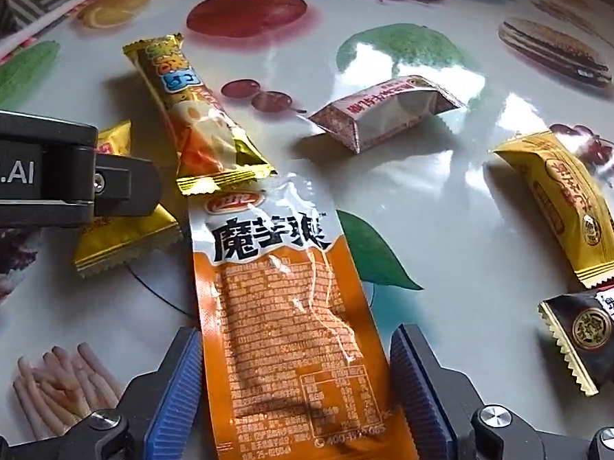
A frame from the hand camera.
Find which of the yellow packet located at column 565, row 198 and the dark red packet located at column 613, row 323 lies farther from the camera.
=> yellow packet
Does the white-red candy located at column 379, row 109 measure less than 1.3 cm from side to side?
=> no
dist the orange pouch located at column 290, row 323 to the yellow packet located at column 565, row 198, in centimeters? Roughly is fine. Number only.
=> 11
